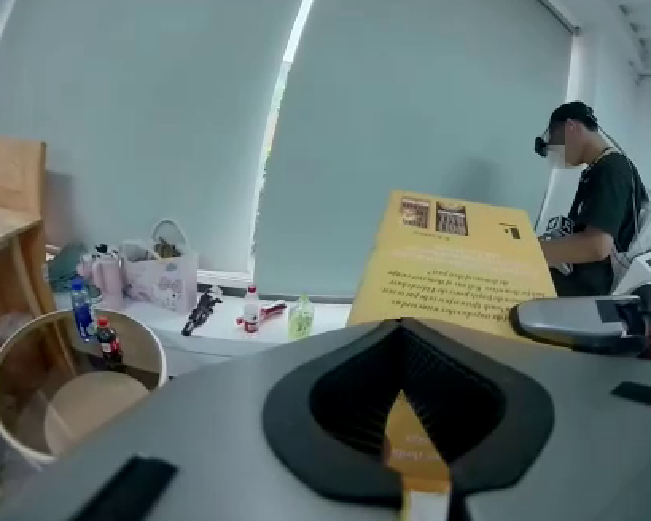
The point at (222, 220) has a depth from the camera of 1074 mm.
As far as I can tell, the point at (274, 77) is 818 mm from the camera.
The depth at the point at (459, 191) is 1057 mm.
The image puts the point at (323, 268) at a depth of 1139 mm.
The range from the camera to the point at (535, 289) is 142 mm.
